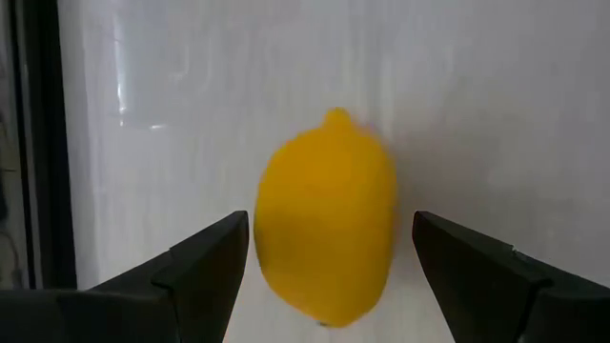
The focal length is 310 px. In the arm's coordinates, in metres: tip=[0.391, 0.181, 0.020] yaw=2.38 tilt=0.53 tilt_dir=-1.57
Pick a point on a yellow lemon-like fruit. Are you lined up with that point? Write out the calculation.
Yellow lemon-like fruit: pixel (348, 237)
Where the gripper would land: (348, 222)
Offset right in the image ≈ 0.006 m
Offset up in the image ≈ -0.001 m
Image right, in the arm's axes = (cos(yaw), sin(yaw)) = (cos(2.38), sin(2.38)) = (-0.724, 0.690)
Image up, in the arm's axes = (-sin(yaw), cos(yaw)) = (-0.690, -0.724)
Move = offset right · image right + offset up · image up = 0.006 · (-0.724, 0.690) + (-0.001) · (-0.690, -0.724) = (-0.004, 0.005) m
New position = tip + move = (0.391, 0.181) + (-0.004, 0.005) = (0.387, 0.186) m
Distance to move = √((-0.004)² + 0.005²) = 0.006 m
Lined up (within 0.02 m)? 0.006 < 0.02, so yes
